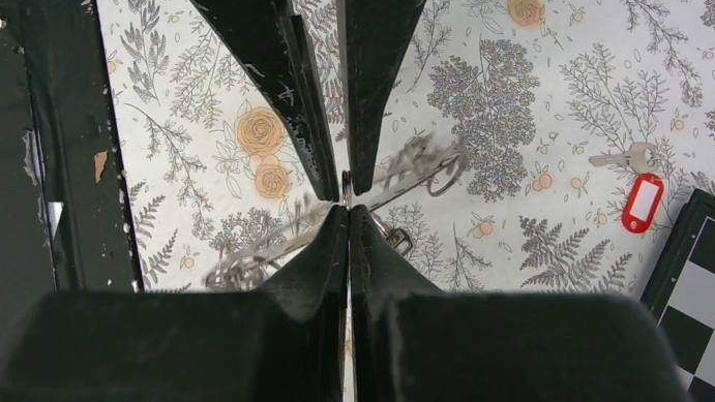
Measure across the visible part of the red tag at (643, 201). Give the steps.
Actual size ≈ 4.8 cm
Edge pixels: (631, 231), (654, 175)
Size in the image = √((654 - 631)² + (231 - 175)²) = 61 px
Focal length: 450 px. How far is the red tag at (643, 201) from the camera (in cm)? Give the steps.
Depth = focal length × actual size / size in the image = 450 × 4.8 / 61 = 35.4 cm
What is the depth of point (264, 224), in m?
0.351
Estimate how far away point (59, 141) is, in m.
0.361
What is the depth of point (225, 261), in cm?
34.8
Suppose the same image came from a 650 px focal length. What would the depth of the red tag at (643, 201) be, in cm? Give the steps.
Depth = focal length × actual size / size in the image = 650 × 4.8 / 61 = 51.1 cm
